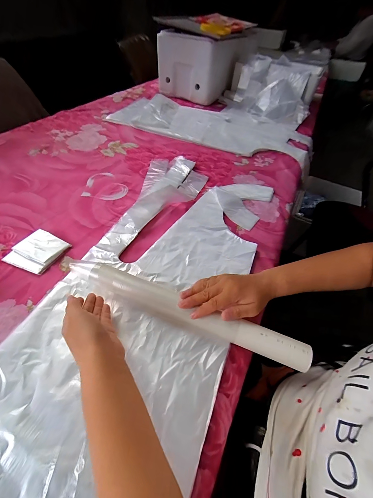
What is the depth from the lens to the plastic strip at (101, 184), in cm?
59.7
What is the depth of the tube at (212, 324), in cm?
35.3
